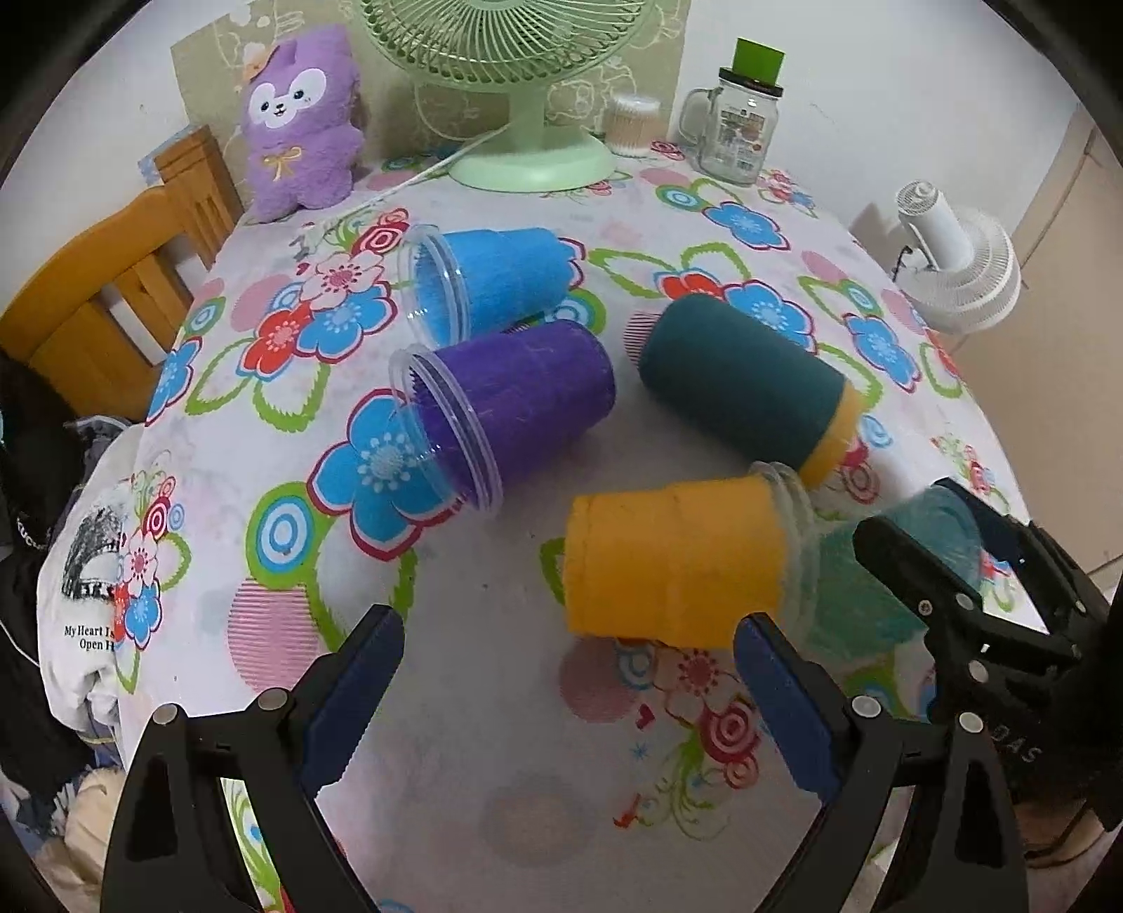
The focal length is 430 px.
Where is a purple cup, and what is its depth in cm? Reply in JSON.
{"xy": [493, 407], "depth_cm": 14.4}
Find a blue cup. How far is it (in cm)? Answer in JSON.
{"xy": [469, 283], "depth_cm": 18.4}
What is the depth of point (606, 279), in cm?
26.9
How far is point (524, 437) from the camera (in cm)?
15.6
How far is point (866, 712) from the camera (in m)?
0.061
